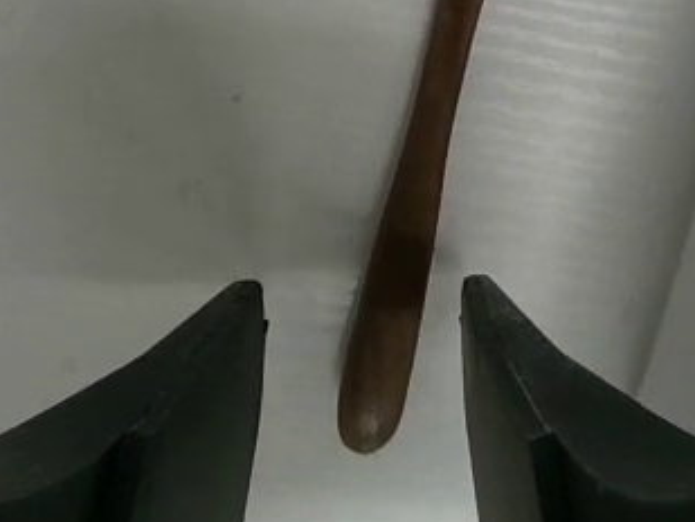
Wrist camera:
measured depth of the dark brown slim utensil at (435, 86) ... 141mm
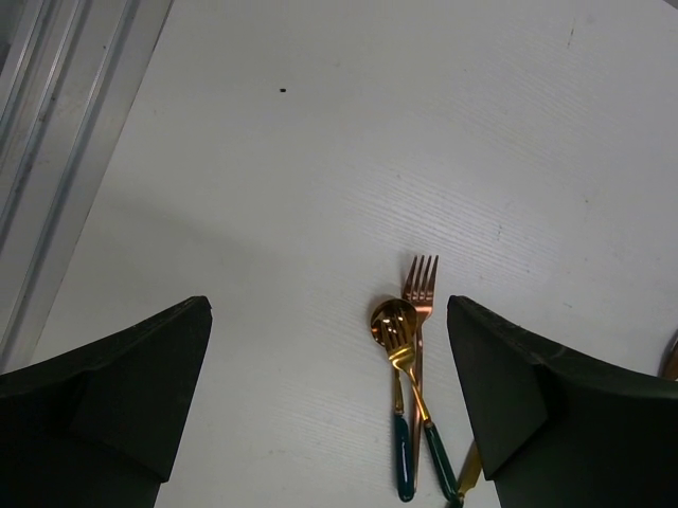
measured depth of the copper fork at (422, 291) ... 344mm
